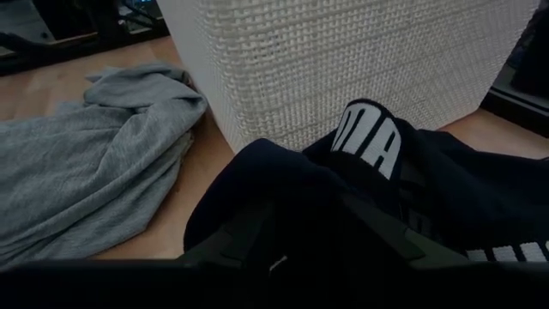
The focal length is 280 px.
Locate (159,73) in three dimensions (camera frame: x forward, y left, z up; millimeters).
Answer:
(364, 153, 108)

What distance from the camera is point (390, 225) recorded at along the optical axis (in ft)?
0.248

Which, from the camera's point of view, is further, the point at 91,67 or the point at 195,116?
the point at 91,67

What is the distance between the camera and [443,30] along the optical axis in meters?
0.194

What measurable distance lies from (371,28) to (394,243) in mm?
143

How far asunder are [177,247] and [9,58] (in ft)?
2.037

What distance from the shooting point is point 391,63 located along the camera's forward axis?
19.3 centimetres

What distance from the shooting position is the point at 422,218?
14.9 centimetres

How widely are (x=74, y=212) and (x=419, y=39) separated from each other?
28.5cm

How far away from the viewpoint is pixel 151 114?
0.929 ft

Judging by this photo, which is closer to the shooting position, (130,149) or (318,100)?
(318,100)

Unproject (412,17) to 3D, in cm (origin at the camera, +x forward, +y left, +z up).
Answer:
(17.5, -8.7, 8.8)

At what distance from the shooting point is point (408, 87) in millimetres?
219

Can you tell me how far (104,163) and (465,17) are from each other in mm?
300

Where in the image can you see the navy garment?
(337, 165)

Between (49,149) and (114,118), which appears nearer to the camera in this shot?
(49,149)

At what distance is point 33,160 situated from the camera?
0.722ft

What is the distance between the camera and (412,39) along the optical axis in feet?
0.613
